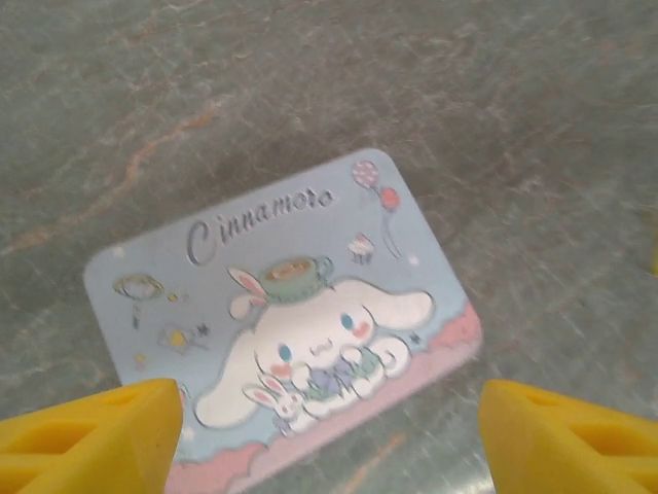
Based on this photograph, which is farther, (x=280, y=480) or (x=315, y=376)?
(x=280, y=480)

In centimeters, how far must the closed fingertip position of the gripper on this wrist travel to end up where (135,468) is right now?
4.1

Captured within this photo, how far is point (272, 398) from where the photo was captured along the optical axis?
0.19 meters

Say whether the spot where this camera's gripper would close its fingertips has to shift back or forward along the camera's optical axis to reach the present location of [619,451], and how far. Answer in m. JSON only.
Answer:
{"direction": "back", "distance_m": 0.024}

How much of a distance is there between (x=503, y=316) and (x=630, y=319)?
11.0cm

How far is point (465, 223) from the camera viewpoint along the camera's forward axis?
0.32 meters

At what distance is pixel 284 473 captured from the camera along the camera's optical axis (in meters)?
0.25

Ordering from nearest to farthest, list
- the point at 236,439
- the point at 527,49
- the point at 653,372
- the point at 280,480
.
the point at 236,439 → the point at 280,480 → the point at 653,372 → the point at 527,49

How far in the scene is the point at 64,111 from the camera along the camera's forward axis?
0.29m

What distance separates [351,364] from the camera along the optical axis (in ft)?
0.66

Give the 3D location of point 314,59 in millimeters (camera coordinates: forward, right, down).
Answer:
(334, -8, -157)

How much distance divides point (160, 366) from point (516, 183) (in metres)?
0.30

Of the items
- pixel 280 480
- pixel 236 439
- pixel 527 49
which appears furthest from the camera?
pixel 527 49

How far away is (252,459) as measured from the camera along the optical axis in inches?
7.17

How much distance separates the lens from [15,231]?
0.860ft

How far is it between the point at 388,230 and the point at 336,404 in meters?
0.09

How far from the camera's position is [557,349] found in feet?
0.99

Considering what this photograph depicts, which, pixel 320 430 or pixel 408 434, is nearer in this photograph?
pixel 320 430

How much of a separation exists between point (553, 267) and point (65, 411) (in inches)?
13.24

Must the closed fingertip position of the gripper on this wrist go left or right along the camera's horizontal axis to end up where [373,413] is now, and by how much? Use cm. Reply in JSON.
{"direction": "right", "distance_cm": 2.3}

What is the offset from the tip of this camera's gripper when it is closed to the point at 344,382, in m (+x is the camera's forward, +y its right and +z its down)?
(0.104, 0.009, 0.031)

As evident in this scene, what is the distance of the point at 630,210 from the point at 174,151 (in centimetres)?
37.9

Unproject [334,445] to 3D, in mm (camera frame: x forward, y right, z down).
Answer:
(259, 7, 127)

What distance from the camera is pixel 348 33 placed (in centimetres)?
34.7

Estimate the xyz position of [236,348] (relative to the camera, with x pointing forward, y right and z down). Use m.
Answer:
(0.194, -0.042, 0.048)

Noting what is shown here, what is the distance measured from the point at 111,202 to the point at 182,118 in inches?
3.17
